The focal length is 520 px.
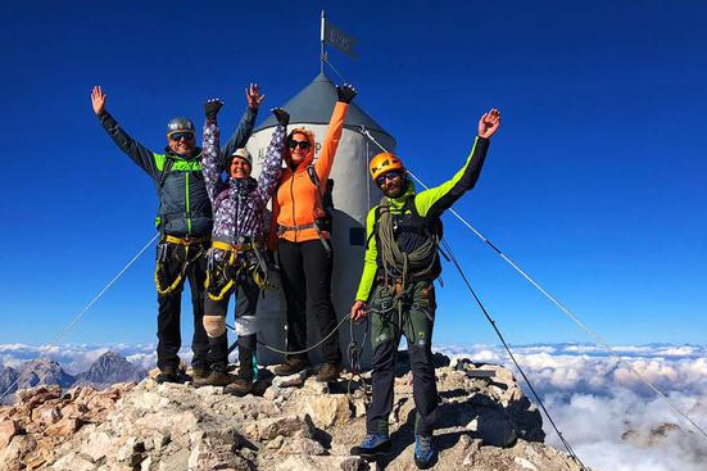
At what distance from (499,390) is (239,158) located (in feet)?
19.2

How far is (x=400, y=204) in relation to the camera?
6222 millimetres

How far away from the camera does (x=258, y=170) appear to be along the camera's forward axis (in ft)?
29.9

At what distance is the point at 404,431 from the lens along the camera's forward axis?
6334 millimetres

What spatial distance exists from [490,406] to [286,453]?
3.18 m

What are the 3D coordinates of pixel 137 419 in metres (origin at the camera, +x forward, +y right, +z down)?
(6.61, -2.74, 2.33)

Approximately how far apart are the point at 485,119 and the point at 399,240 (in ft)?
5.38

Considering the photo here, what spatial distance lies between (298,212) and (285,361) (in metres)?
2.43

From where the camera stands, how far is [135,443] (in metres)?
5.66

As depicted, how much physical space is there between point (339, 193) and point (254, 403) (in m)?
3.78

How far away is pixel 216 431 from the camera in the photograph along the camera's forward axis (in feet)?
18.1

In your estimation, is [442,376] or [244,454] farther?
[442,376]

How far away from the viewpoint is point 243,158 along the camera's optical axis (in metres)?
7.39

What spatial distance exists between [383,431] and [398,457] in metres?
0.34

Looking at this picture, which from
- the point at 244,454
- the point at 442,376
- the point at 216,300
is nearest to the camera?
the point at 244,454

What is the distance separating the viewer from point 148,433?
19.6 ft

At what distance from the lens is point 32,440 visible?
23.2 feet

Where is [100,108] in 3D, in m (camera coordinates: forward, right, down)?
(8.13, -3.86, -1.93)

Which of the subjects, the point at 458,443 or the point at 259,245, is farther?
the point at 259,245

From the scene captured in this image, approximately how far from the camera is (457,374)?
8869 mm

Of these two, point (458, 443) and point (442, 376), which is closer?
point (458, 443)

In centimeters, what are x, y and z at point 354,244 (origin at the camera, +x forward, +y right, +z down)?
(887, 2, 15)

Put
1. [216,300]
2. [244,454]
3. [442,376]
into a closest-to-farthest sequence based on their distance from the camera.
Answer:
[244,454]
[216,300]
[442,376]
